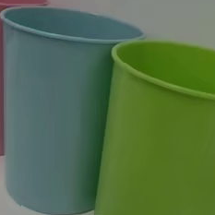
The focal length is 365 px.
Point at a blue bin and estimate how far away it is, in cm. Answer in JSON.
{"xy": [55, 110], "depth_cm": 38.4}
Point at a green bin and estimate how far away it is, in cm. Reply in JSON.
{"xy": [185, 169], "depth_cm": 29.3}
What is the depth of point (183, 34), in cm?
43.6
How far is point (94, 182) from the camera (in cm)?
44.7
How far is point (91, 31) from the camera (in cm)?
48.5
